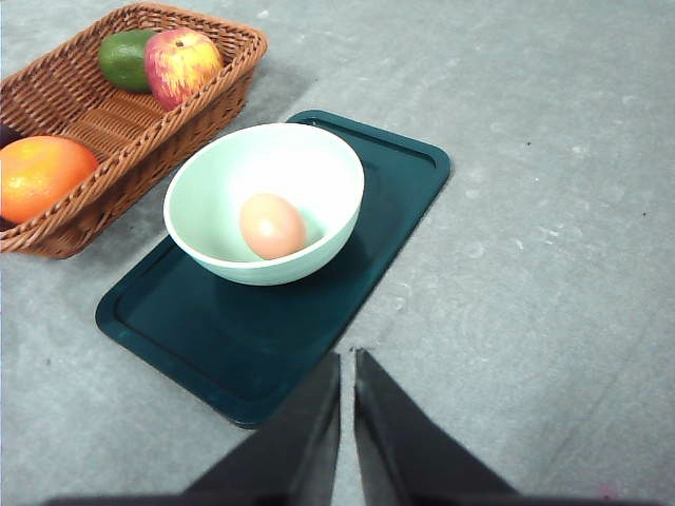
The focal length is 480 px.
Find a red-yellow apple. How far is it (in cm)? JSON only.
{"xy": [184, 58], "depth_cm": 40.5}
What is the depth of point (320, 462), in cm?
8.3
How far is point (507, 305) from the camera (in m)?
0.317
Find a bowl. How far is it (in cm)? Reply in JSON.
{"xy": [303, 163], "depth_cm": 35.8}
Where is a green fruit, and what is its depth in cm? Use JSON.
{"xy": [122, 47], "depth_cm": 44.3}
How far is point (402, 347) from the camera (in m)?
0.306
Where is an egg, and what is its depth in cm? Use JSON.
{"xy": [270, 224], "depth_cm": 32.7}
